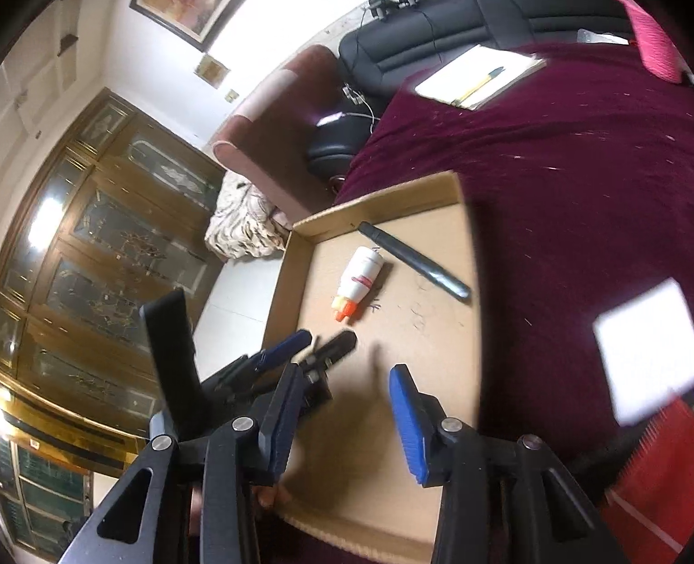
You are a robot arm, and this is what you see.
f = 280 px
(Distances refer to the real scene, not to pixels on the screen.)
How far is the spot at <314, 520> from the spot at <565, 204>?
33.9 cm

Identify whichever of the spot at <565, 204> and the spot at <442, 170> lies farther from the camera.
the spot at <442, 170>

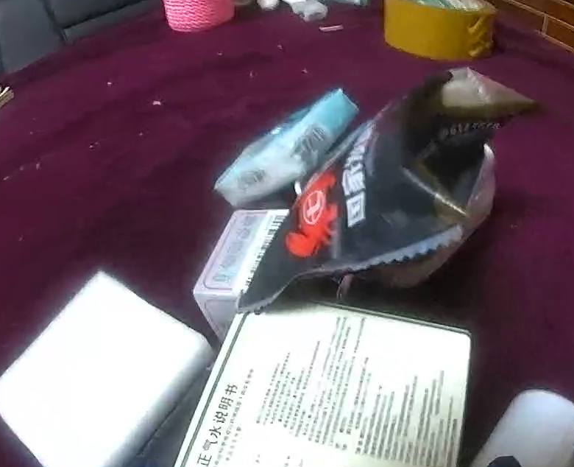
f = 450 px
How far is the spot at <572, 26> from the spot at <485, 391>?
105.2 cm

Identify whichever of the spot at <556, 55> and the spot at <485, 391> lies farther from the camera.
the spot at <556, 55>

